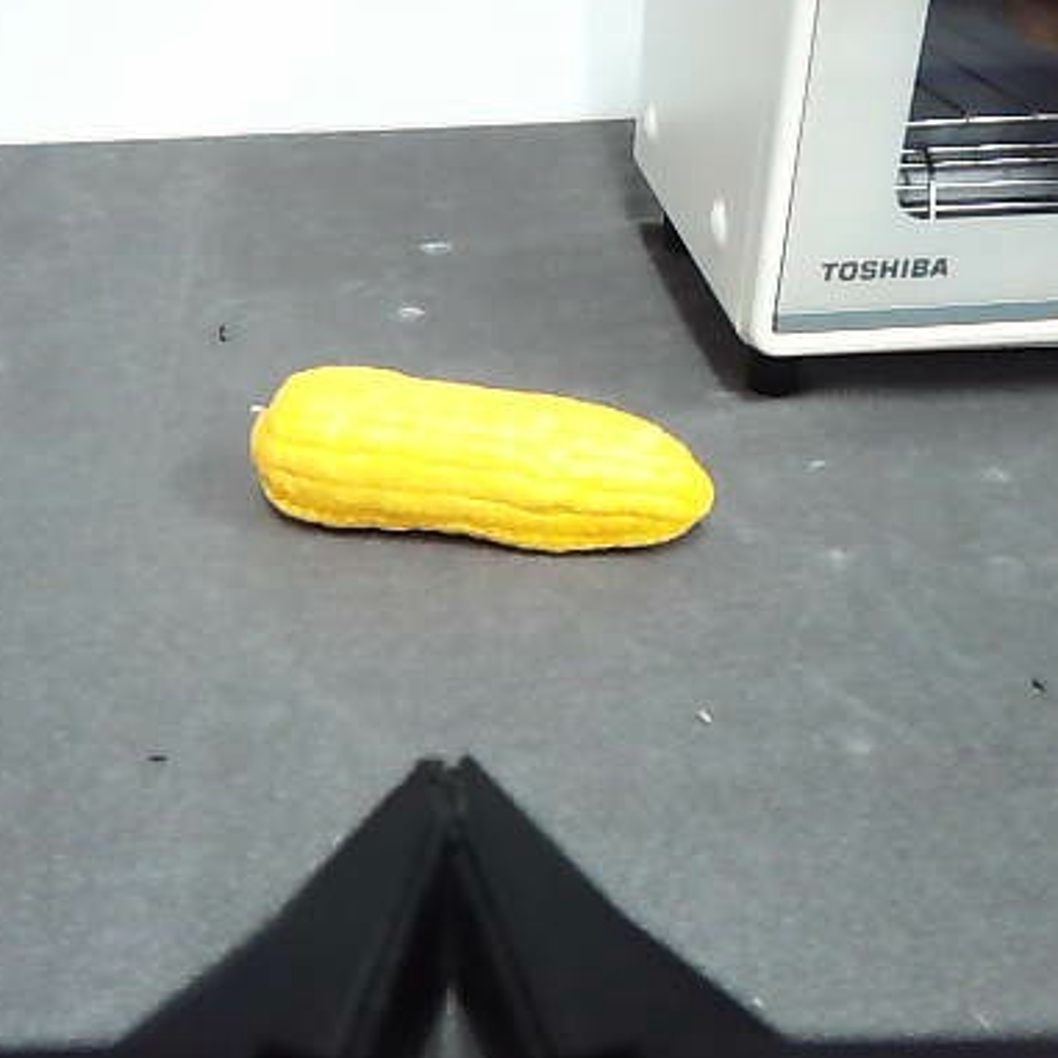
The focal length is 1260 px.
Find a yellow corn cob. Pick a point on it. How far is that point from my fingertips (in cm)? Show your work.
Where the fingertips would meet: pixel (455, 849), depth: about 12.3 cm
Yellow corn cob: pixel (384, 448), depth: about 35.7 cm
Ahead = object depth - fingertip depth = 35.7 - 12.3 = 23.4 cm
Right of the fingertips: about -1.8 cm
Down from the fingertips: about -5.7 cm
Distance = sqrt(ahead^2 + right^2 + down^2) = sqrt(23.4^2 + (-1.8)^2 + (-5.7)^2) = 24.2 cm
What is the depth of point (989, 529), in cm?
37.3
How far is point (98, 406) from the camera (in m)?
0.452
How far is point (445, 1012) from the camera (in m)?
0.122
